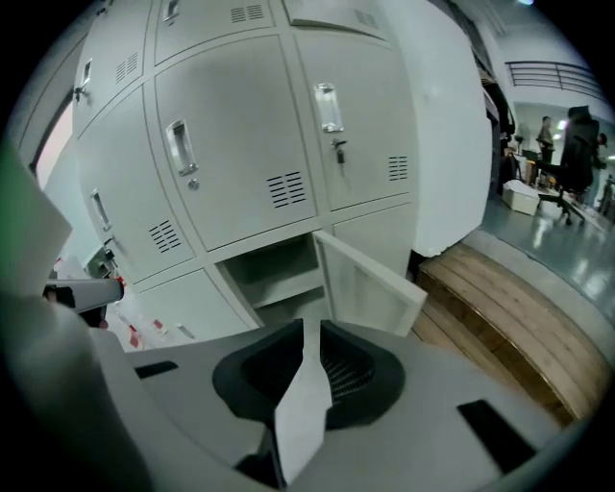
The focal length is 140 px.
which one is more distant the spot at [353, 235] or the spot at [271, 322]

the spot at [271, 322]

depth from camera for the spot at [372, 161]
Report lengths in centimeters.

30.3 cm

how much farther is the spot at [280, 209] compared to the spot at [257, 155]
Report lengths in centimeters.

5.9 cm

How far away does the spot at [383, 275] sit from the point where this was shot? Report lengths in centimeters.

17.9 cm

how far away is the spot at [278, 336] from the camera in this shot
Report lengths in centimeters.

8.1 cm

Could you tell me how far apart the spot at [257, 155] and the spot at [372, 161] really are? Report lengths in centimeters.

26.0 cm

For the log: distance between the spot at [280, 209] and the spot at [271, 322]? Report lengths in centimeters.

58.2 cm

